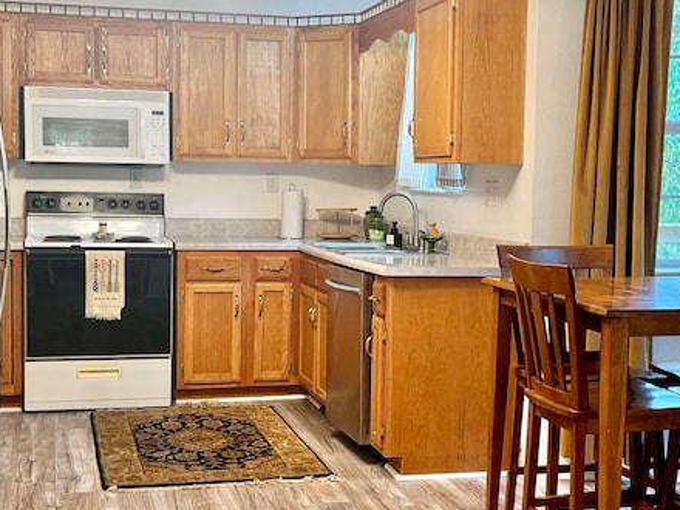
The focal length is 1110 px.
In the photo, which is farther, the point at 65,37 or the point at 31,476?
the point at 65,37

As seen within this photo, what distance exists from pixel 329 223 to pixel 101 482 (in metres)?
2.75

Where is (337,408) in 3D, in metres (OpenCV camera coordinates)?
(-0.01, 0.72, 5.24)

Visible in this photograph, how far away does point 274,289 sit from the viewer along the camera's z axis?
623 centimetres

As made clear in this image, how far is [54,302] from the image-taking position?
5839 millimetres

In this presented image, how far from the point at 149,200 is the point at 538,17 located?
9.28ft

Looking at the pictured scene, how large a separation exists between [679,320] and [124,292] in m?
3.50

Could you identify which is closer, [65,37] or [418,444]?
[418,444]

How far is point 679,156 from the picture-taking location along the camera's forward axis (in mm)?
5212

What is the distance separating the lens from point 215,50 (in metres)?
6.43

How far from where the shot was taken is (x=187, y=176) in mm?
6779

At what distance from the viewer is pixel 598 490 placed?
3130 mm

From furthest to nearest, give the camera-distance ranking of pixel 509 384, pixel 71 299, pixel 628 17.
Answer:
pixel 71 299 → pixel 628 17 → pixel 509 384

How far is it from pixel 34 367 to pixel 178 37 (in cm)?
200

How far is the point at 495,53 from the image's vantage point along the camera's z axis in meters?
4.74

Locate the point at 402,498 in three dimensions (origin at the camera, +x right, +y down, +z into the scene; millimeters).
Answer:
(246, 956, 4358)

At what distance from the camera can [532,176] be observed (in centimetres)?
472

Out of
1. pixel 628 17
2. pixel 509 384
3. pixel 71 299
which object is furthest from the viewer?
pixel 71 299

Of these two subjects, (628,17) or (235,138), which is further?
(235,138)

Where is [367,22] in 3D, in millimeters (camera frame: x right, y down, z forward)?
(153, -1314, 6308)

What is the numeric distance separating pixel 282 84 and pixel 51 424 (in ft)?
7.66

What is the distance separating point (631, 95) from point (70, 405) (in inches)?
130

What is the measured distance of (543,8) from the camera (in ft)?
15.3
